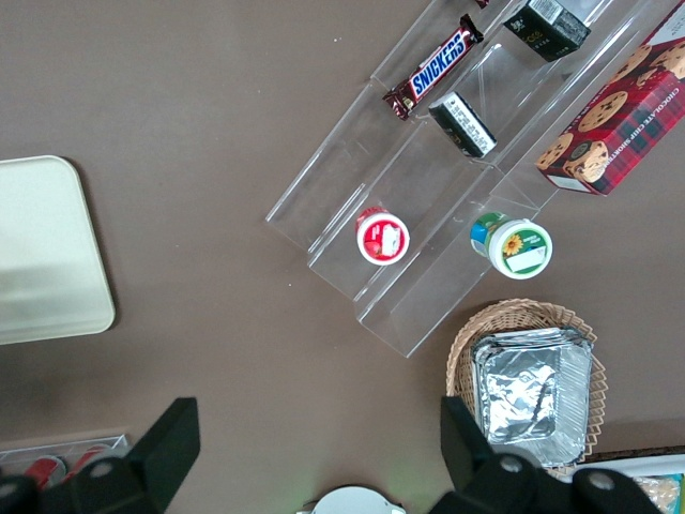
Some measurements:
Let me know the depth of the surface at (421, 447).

Roughly 694 millimetres from the viewpoint.

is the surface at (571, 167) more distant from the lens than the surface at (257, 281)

No

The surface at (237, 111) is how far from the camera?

It's about 552 millimetres away.

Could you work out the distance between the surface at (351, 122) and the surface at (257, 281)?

That's roughly 256 millimetres.

